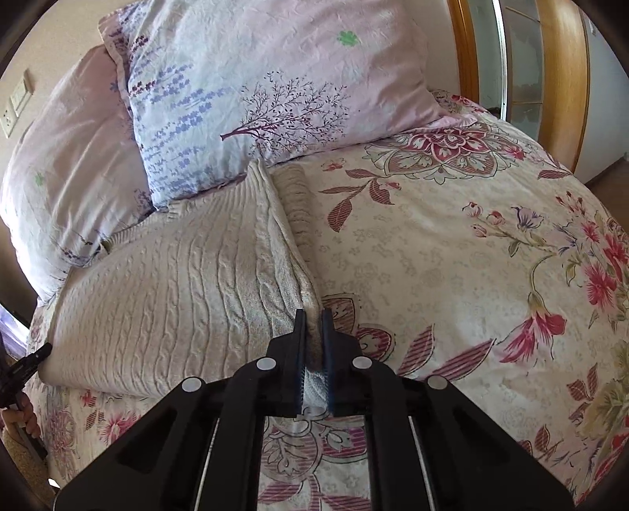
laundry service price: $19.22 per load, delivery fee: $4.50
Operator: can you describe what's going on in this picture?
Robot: a black two-fingered gripper is reaching over a bed with a floral cover. a folded cream cable-knit item lies in front of two pale printed pillows. at the left edge, a hand is holding part of another black device.
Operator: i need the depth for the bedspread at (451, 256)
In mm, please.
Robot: 138
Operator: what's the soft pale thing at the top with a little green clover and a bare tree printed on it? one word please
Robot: pillow
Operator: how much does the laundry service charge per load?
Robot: $19.22 per load
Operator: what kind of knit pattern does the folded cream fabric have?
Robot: cable knit
